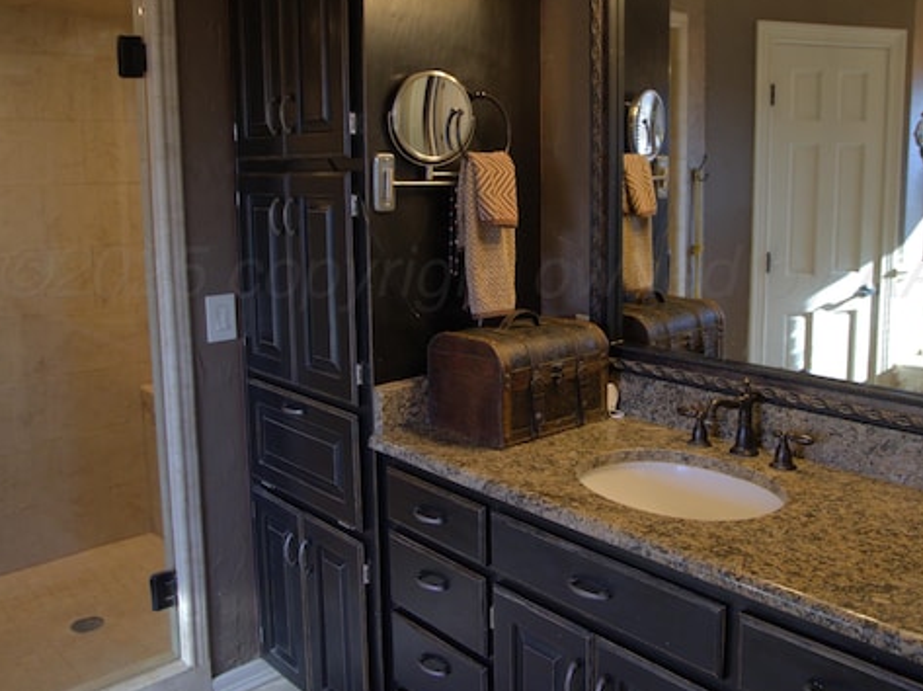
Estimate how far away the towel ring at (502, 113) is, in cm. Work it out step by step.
Edges: (471, 90), (511, 153)
Actual size ≈ 19.4 cm
Size in pixels = √((511 − 471)² + (153 − 90)²) = 75 px
Focal length ≈ 850 px
Distance = focal length × actual size / size in pixels = 850 × 19.4 / 75 = 219.9 cm
